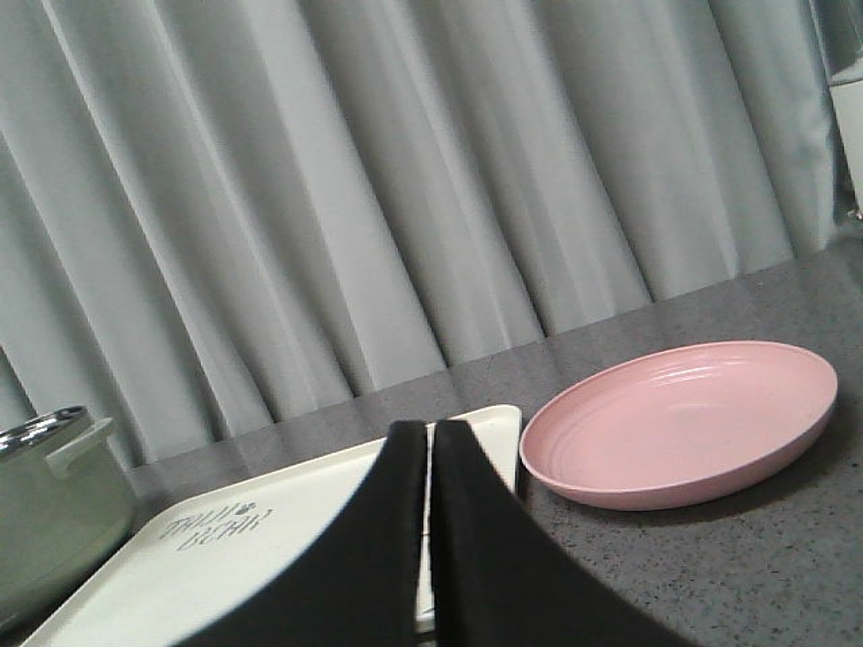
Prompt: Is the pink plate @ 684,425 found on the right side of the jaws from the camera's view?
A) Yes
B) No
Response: A

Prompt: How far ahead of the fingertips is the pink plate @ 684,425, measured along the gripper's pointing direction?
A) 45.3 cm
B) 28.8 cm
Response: B

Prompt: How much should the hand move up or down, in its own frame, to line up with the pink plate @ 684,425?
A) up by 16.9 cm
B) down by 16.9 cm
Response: B

